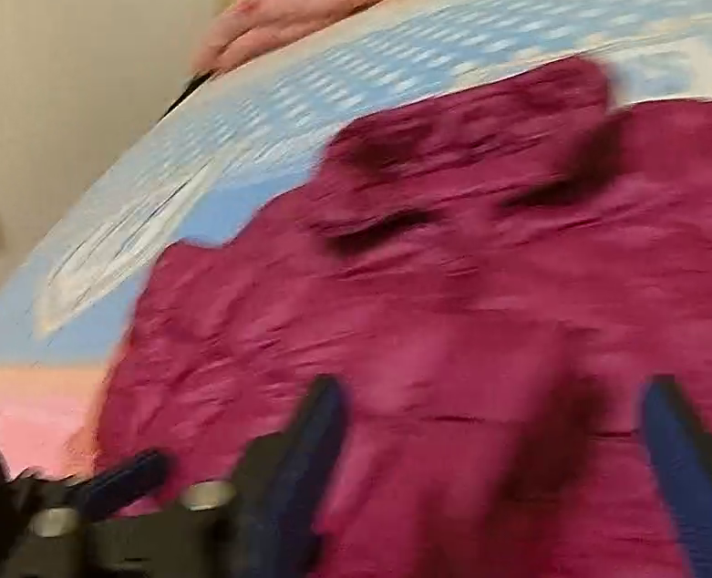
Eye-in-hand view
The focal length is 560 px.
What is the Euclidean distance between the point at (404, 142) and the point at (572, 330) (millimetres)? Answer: 242 millimetres
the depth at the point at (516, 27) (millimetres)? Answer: 624 millimetres
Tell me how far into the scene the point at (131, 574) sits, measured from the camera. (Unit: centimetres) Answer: 8 centimetres
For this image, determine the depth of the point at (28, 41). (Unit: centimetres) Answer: 169 centimetres
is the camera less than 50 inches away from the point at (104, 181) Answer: yep
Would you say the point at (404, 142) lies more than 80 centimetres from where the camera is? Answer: nope
